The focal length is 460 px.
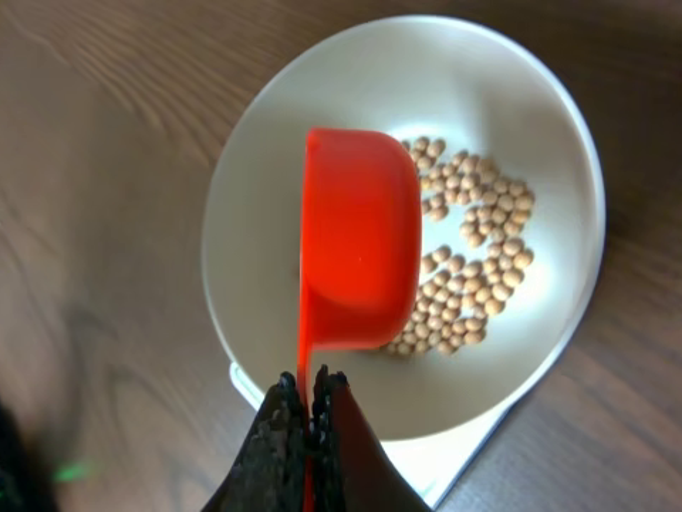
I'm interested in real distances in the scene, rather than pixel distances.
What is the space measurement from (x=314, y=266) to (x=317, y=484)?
0.05m

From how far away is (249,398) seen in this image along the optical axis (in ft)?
1.01

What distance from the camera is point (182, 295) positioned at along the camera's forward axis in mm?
372

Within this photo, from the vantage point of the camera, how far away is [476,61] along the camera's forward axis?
0.18 meters

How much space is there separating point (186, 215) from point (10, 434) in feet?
1.15

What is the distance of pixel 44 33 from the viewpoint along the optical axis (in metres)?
0.56

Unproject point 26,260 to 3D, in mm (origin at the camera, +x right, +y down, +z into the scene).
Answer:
(-374, 6, 511)

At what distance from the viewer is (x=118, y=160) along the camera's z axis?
17.29 inches

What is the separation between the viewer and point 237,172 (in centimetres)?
23.0

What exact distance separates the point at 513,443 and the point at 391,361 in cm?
7.7

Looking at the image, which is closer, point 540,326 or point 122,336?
point 540,326

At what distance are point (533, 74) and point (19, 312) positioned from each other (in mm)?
575

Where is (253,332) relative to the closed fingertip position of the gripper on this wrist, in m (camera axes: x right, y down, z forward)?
(-0.033, 0.002, 0.125)

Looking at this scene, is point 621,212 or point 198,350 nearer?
point 621,212

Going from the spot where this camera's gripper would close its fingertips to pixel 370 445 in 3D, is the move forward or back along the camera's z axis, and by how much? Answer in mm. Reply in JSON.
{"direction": "back", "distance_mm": 27}

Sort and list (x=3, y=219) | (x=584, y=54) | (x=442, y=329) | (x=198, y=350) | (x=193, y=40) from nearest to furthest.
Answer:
(x=442, y=329) < (x=584, y=54) < (x=198, y=350) < (x=193, y=40) < (x=3, y=219)

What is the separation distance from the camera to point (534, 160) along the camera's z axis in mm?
196

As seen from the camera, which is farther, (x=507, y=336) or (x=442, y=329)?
(x=442, y=329)

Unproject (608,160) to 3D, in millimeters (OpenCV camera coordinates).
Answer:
(129, -47, 236)

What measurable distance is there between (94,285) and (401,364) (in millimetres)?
346

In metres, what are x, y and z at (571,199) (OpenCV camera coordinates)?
(0.081, -0.020, 0.171)

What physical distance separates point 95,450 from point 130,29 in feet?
1.38

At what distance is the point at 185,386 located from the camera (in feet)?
1.17

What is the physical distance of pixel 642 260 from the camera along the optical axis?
0.23 metres

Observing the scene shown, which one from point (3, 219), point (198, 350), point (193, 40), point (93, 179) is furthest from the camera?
point (3, 219)

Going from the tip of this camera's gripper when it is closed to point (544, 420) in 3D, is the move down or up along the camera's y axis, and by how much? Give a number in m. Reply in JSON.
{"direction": "down", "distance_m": 0.046}

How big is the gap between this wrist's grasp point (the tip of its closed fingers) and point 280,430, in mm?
18
